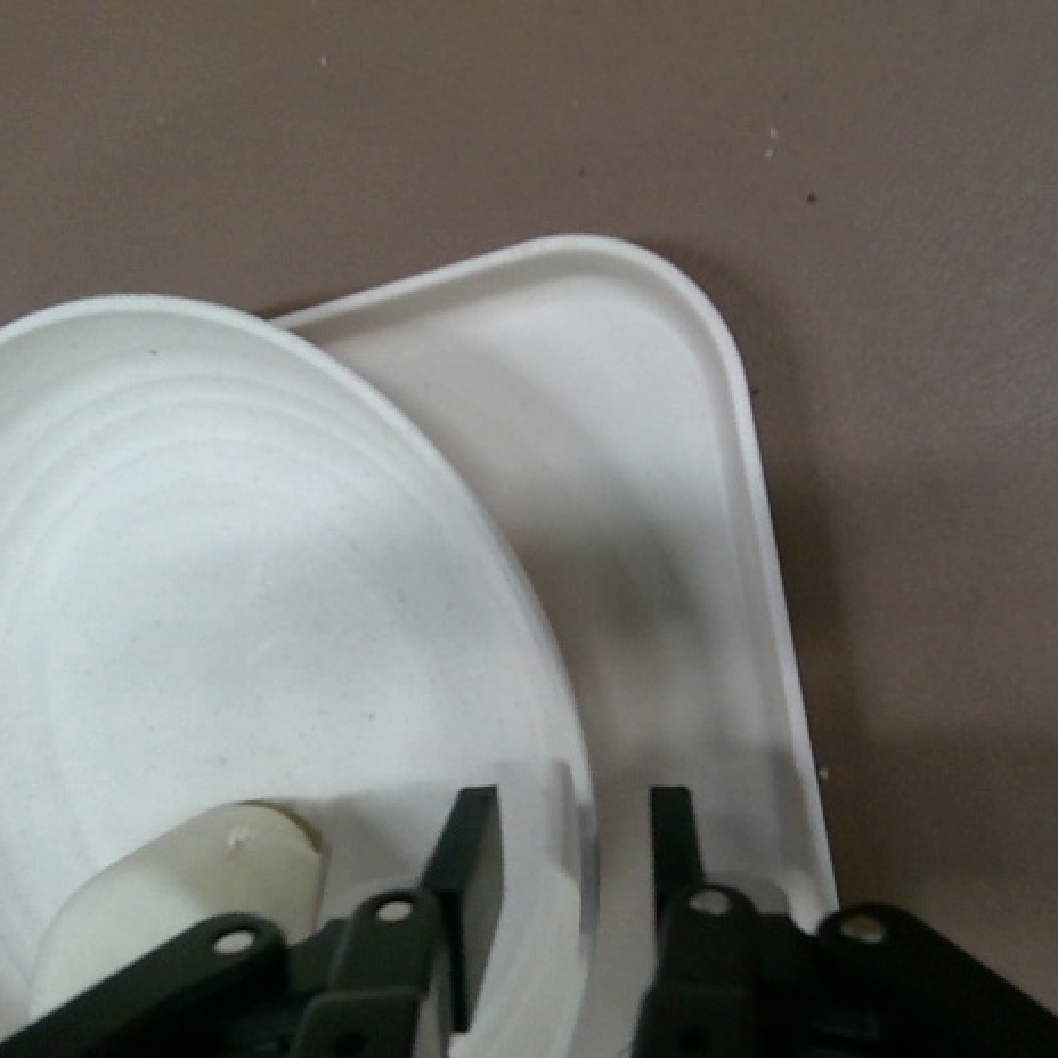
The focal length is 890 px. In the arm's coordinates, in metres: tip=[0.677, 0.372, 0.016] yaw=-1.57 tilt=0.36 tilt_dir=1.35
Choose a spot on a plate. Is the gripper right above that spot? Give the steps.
Plate: pixel (197, 580)
Spot straight below the gripper: (576, 831)
Offset right in the image ~ -0.093 m
Offset up in the image ~ 0.044 m
Image right, in the arm's axes = (cos(yaw), sin(yaw)) = (cos(-1.57), sin(-1.57)) = (0.001, -1.000)
Image up, in the arm's axes = (-sin(yaw), cos(yaw)) = (1.000, 0.001)
Move = offset right * image right + offset up * image up = -0.093 * (0.001, -1.000) + 0.044 * (1.000, 0.001) = (0.044, 0.093) m
Target = tip + move = (0.677, 0.372) + (0.044, 0.093) = (0.721, 0.465) m
Length of the move = sqrt(0.044**2 + 0.093**2) = 0.103 m
Lined up (within 0.02 m)? 0.103 >= 0.02, so no
